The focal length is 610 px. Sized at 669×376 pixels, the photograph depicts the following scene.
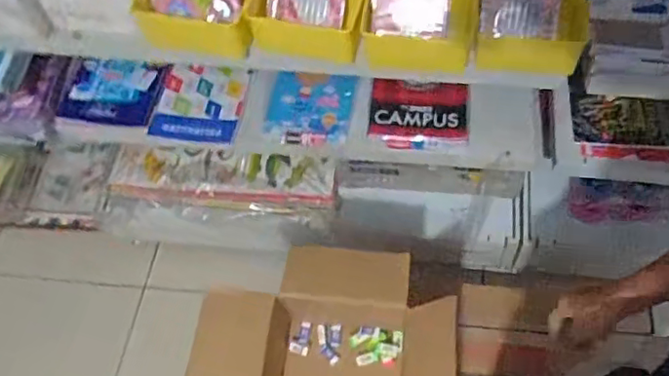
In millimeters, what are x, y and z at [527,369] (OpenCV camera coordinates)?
(387, 364, 1176)

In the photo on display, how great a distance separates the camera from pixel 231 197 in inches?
53.02

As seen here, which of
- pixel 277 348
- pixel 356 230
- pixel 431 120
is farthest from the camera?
pixel 356 230

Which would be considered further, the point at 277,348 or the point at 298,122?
the point at 298,122

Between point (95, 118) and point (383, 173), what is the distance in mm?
570

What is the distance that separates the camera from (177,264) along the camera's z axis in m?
1.46

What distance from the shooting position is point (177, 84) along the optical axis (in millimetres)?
1200

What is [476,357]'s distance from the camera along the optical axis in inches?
47.32

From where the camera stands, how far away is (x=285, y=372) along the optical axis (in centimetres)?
90.5

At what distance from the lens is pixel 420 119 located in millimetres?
1079

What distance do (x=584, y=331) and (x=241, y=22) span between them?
1.979ft

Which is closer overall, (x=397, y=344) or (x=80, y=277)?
(x=397, y=344)

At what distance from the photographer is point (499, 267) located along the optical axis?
1355 millimetres

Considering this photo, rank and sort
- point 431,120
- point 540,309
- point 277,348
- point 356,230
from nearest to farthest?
1. point 277,348
2. point 431,120
3. point 540,309
4. point 356,230

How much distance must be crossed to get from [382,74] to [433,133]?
0.21 meters

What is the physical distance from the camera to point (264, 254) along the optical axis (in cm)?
141.1

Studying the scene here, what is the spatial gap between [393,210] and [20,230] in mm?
830

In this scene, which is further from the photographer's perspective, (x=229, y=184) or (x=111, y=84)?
(x=229, y=184)

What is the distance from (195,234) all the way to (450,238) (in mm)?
564

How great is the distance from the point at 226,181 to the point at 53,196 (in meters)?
0.43

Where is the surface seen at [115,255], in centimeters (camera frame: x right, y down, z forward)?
(-48.6, 15.3, 145.6)

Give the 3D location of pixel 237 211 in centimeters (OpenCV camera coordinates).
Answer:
(-20.3, 5.2, 135.5)

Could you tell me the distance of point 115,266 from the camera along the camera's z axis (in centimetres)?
147.1
